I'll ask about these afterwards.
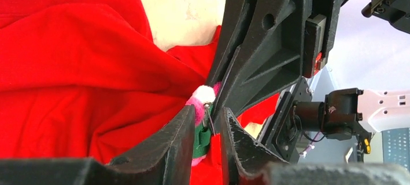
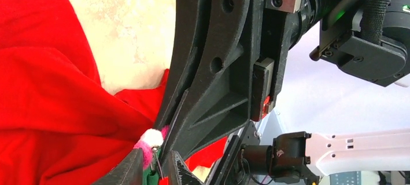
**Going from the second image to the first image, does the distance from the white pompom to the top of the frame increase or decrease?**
Decrease.

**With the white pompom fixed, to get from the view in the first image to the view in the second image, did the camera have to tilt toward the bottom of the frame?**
No.

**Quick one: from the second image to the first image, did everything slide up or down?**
Up.

